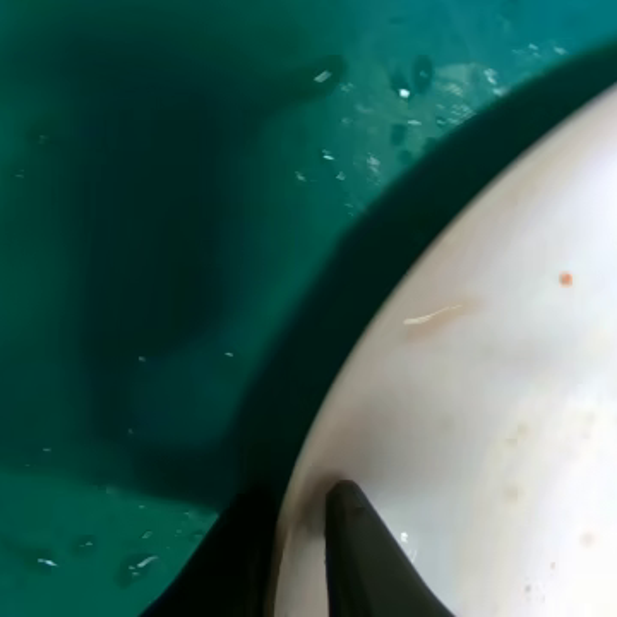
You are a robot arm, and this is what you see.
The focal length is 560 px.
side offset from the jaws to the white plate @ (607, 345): 2.1 inches to the right
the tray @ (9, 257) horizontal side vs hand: left
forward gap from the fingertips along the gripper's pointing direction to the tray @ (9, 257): 0.3 inches
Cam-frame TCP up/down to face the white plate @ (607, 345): up
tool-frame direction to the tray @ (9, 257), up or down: up
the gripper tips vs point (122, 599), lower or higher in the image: higher
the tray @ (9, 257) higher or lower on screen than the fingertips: higher
